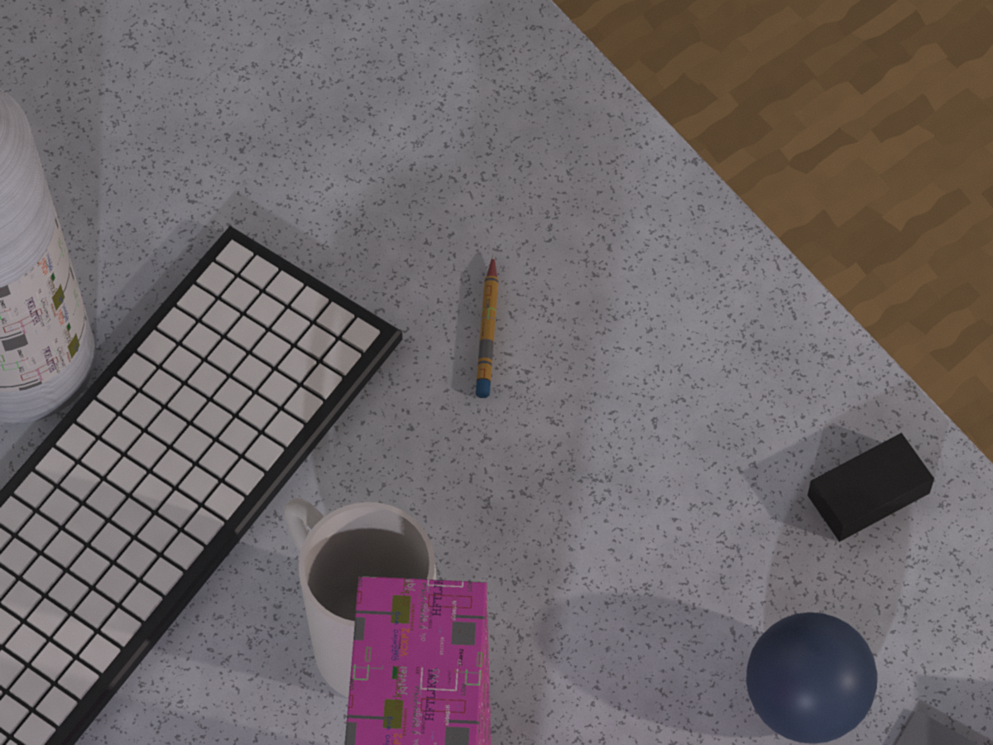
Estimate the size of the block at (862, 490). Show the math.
True size ≈ 6.6 cm
Endpoints: (820, 513), (920, 459)
Apparent size = √((920 − 820)² + (513 − 459)²) = 114 px
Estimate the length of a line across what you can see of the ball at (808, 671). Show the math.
True size ≈ 7.0 cm
Endpoints: (782, 618), (841, 736)
Apparent size = √((841 − 782)² + (736 − 618)²) = 132 px
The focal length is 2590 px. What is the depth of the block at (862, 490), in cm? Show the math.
Distance from the camera = focal length × true size / apparent size = 2590 × 6.6 / 114 = 149.9 cm
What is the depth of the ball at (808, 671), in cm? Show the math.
Distance from the camera = focal length × true size / apparent size = 2590 × 7.0 / 132 = 137.3 cm
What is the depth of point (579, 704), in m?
1.45
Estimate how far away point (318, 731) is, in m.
1.44
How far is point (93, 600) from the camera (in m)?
1.46
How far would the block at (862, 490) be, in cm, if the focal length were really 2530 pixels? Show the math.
Distance from the camera = focal length × true size / apparent size = 2530 × 6.6 / 114 = 146.5 cm
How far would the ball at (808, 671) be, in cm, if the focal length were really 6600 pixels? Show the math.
Distance from the camera = focal length × true size / apparent size = 6600 × 7.0 / 132 = 350.0 cm
